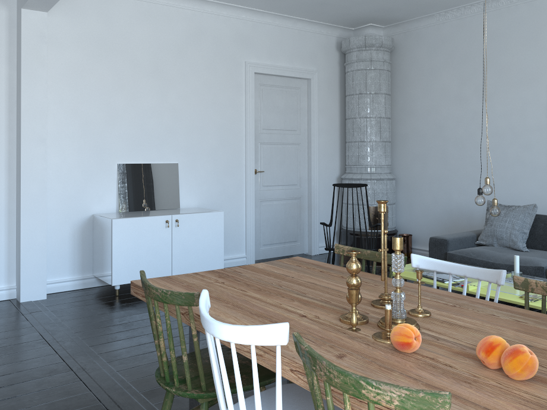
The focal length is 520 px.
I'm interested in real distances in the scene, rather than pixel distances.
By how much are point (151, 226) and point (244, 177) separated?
1.61m

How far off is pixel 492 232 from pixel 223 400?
4382 mm

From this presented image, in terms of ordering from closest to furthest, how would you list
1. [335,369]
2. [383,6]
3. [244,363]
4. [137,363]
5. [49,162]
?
[335,369] < [244,363] < [137,363] < [49,162] < [383,6]

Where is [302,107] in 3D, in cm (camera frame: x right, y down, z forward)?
(39, -130, 689)

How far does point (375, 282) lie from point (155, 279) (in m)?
1.02

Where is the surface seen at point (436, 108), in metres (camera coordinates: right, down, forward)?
(2.07, -1.23, 6.59)

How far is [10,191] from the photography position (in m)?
4.79

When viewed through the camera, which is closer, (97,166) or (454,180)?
(97,166)

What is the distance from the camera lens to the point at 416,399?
1097 millimetres

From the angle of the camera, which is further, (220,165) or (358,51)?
(358,51)

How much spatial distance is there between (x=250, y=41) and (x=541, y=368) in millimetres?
5454

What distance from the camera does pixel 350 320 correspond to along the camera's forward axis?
6.11ft

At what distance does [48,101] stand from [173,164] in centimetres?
145

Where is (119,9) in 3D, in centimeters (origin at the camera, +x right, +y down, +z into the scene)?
(-161, -203, 525)

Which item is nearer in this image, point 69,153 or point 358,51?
point 69,153

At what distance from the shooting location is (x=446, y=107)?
647 centimetres

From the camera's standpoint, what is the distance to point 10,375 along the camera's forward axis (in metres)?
3.20

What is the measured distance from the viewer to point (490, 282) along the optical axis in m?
2.22

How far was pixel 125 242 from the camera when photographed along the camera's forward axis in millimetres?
4917

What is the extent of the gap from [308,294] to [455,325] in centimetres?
63

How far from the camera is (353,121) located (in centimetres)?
689

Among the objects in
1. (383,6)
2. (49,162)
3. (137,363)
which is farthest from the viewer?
(383,6)

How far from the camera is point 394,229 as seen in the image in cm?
705
